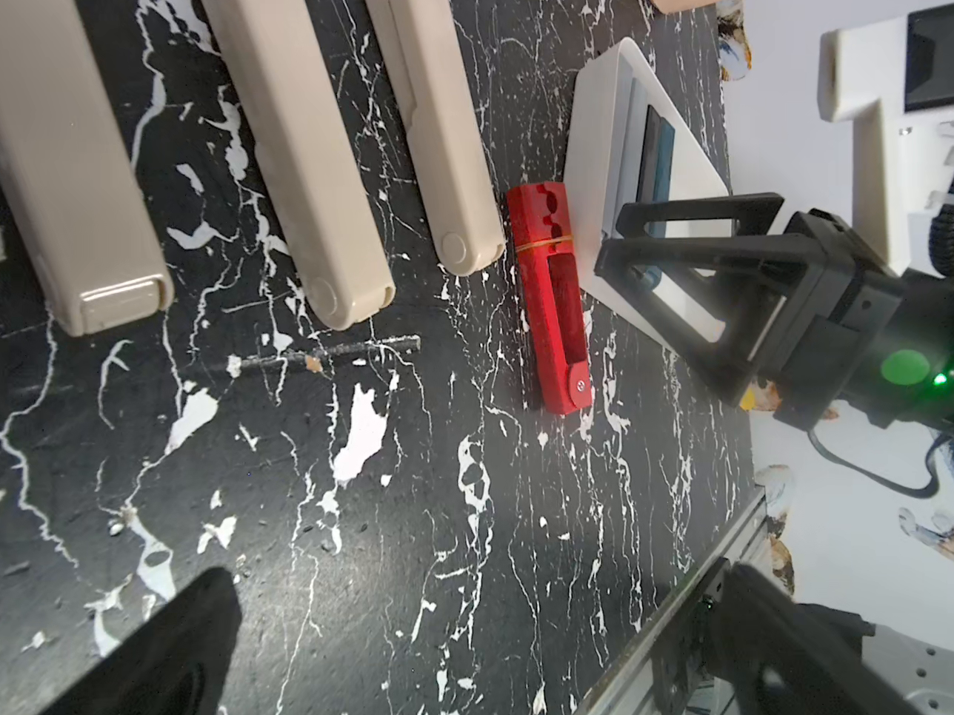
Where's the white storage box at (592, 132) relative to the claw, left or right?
That's right.

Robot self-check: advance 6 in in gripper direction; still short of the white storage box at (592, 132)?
yes

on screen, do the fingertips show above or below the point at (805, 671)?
In the photo, the fingertips are above the point at (805, 671).

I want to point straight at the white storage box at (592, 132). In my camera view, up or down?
It has to go up to point at the white storage box at (592, 132).

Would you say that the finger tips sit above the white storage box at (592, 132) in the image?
No.

